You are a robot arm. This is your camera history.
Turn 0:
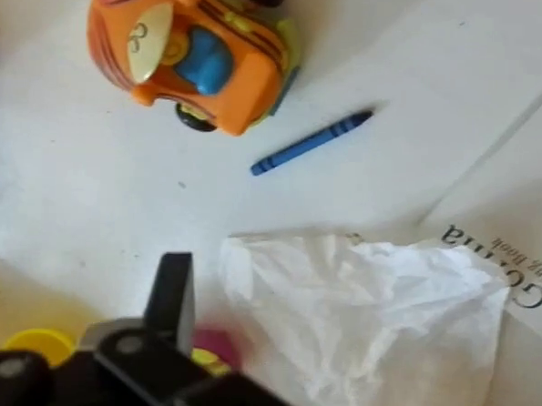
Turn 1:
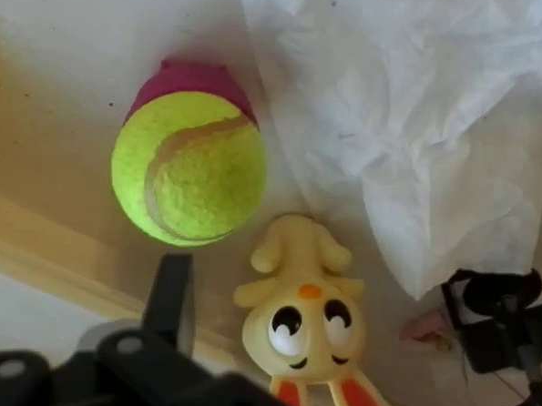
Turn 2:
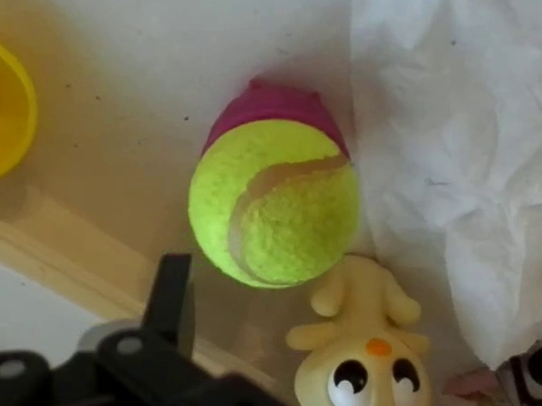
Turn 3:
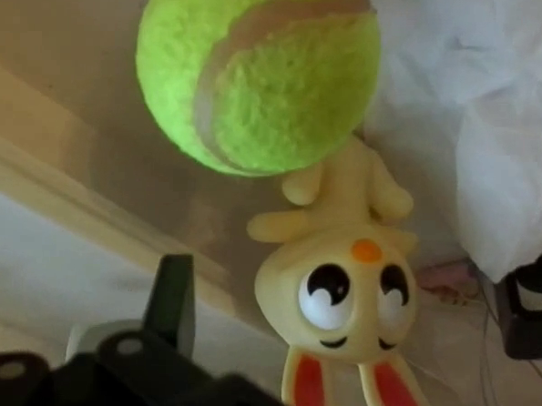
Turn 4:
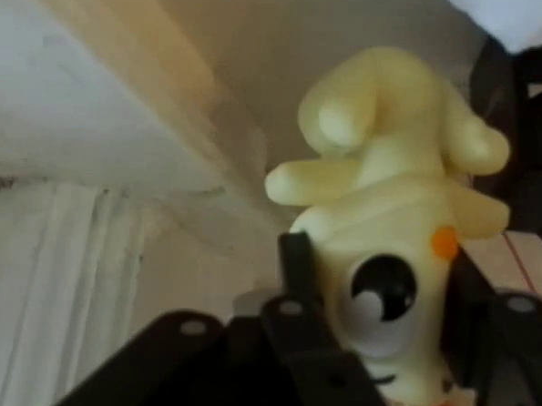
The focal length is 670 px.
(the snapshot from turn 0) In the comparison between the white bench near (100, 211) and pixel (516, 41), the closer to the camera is pixel (516, 41).
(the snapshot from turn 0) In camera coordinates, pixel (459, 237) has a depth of 42 centimeters.
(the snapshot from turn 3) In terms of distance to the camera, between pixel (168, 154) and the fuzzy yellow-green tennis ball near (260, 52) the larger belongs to pixel (168, 154).
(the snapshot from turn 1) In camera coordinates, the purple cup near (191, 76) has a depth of 28 centimeters.
